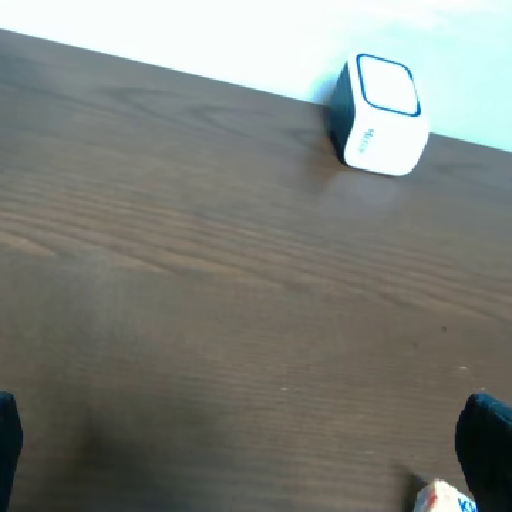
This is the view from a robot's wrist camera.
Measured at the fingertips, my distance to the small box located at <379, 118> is 17.4 in.
